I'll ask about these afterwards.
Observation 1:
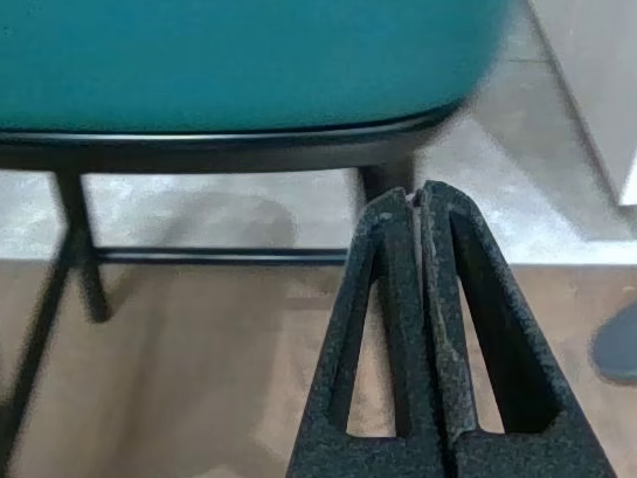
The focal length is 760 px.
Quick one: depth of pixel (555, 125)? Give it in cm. ~131.7 cm.
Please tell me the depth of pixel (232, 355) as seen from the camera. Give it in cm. ~94.5 cm.
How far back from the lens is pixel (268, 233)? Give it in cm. ~111.1 cm.
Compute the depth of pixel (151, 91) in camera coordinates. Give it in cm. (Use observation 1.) ~32.0 cm.
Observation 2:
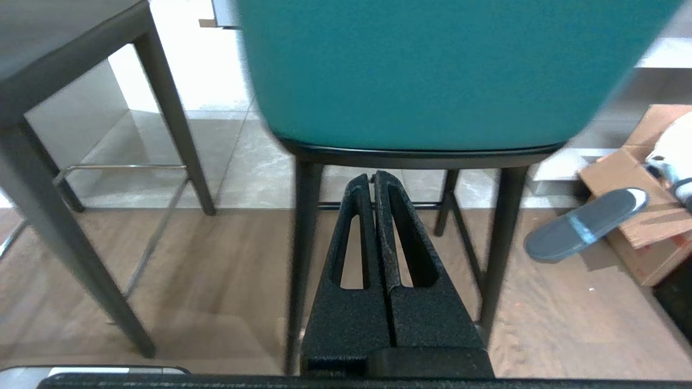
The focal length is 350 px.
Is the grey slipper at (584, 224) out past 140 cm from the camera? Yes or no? No.
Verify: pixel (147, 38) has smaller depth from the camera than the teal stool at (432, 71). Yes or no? No.
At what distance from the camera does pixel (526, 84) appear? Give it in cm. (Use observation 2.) ~28.3 cm.
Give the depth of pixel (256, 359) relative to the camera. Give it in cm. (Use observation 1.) ~93.8 cm.
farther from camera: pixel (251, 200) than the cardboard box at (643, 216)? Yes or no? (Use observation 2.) Yes.
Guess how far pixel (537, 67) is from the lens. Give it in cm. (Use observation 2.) ~27.2 cm.
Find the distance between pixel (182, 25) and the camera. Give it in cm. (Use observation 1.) ~29.3 cm.
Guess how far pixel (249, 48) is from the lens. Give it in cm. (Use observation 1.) ~30.5 cm.
